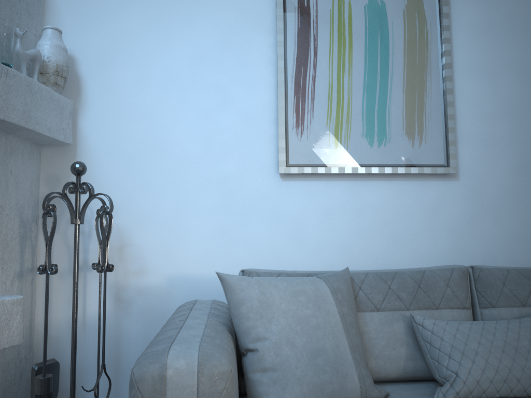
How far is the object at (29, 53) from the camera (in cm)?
208.7
